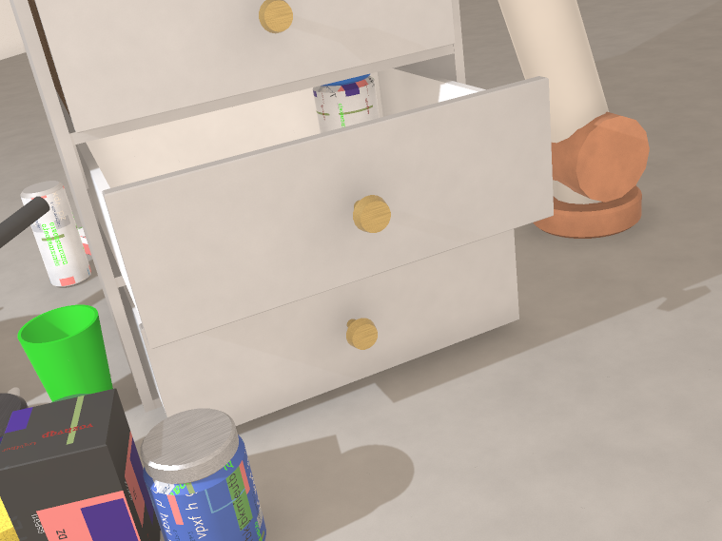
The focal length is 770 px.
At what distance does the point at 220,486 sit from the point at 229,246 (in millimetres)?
162

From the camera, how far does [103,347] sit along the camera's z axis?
0.71 meters

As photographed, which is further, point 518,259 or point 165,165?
point 518,259

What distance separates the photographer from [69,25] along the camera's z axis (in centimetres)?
57.7

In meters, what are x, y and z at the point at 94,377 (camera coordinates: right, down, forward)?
(-0.242, 0.098, 0.701)

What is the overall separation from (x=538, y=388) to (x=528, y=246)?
0.958 feet

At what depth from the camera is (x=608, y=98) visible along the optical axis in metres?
1.46

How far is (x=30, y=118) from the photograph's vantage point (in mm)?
2081

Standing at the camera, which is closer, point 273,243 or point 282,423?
point 273,243

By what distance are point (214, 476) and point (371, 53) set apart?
38.9 centimetres

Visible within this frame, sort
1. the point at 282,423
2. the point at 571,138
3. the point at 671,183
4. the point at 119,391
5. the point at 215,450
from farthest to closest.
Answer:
1. the point at 671,183
2. the point at 571,138
3. the point at 119,391
4. the point at 282,423
5. the point at 215,450

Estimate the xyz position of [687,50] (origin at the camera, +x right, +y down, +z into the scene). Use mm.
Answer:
(718, -483, 1703)

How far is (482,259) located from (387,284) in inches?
3.87

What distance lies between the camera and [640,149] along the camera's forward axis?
905 millimetres

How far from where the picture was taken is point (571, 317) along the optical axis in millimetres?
773

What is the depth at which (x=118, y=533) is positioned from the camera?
1.658 feet

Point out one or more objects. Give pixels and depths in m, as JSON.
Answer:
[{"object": "can", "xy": [58, 236], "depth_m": 0.984}, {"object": "cup", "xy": [68, 355], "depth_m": 0.675}, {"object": "jar", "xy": [203, 485], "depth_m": 0.494}, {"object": "box", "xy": [75, 479], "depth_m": 0.482}]

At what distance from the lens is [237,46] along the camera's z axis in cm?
63.3
